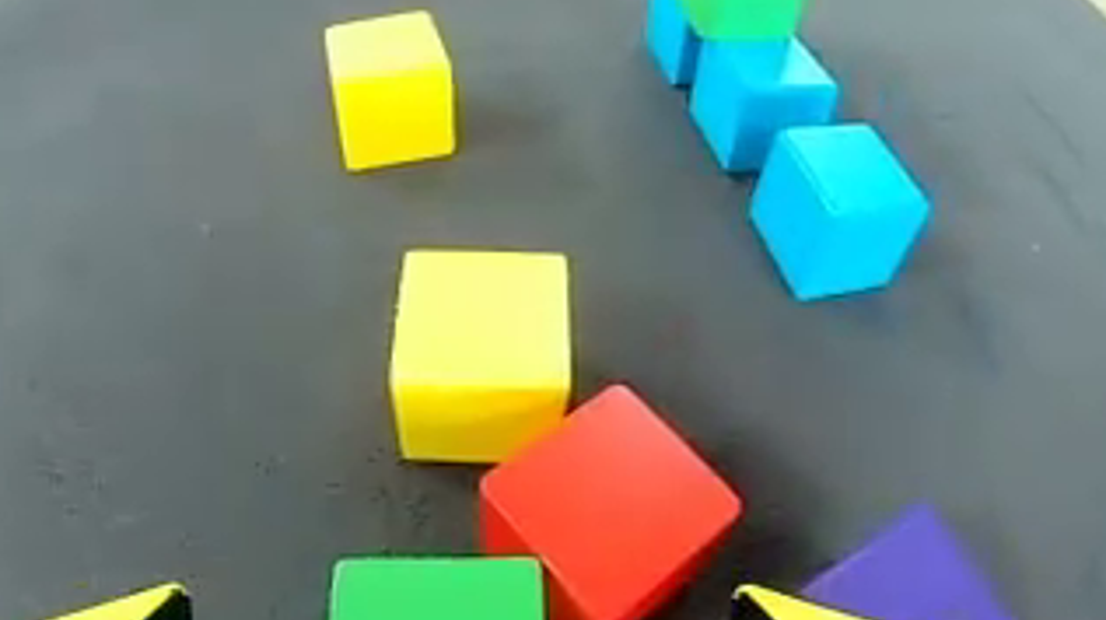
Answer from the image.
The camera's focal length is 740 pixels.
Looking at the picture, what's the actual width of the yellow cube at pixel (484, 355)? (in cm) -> Roughly 2.9 centimeters
